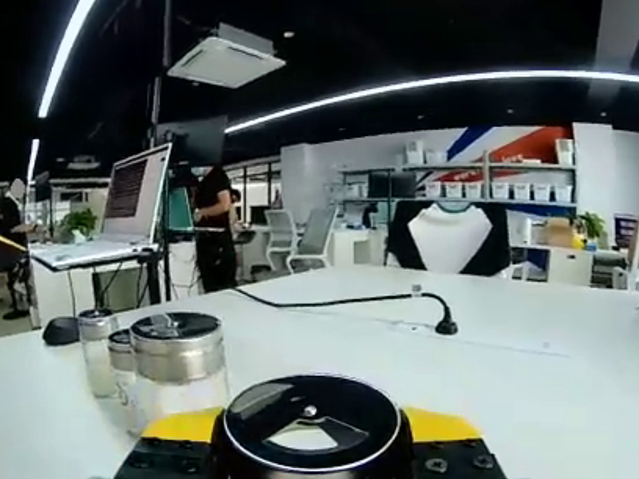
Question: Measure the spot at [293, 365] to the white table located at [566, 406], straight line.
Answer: Approximately 31.9 centimeters.

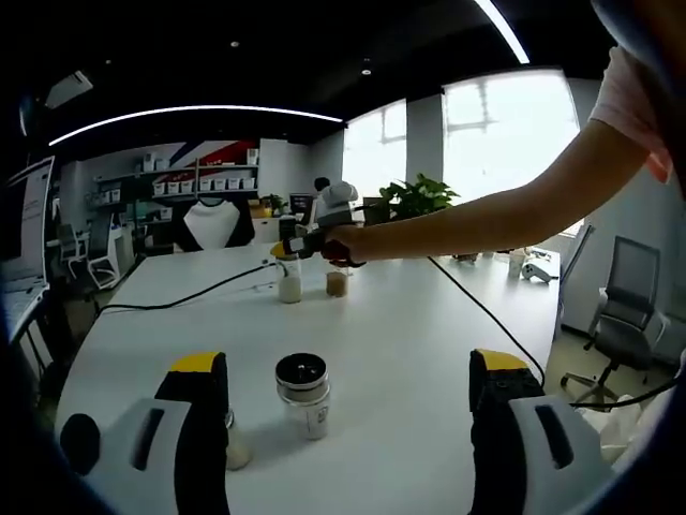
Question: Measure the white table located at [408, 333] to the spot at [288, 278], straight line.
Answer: Approximately 26.1 centimeters.

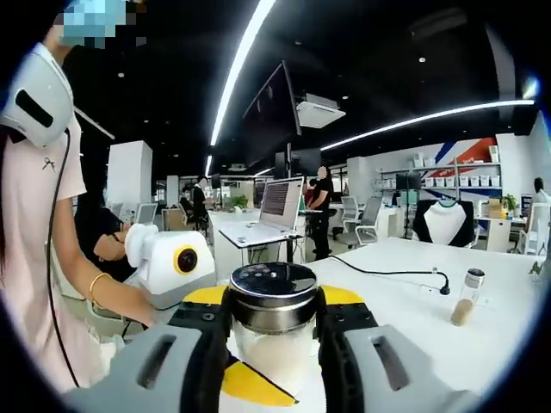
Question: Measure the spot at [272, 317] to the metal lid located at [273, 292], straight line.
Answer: Approximately 1.4 centimeters.

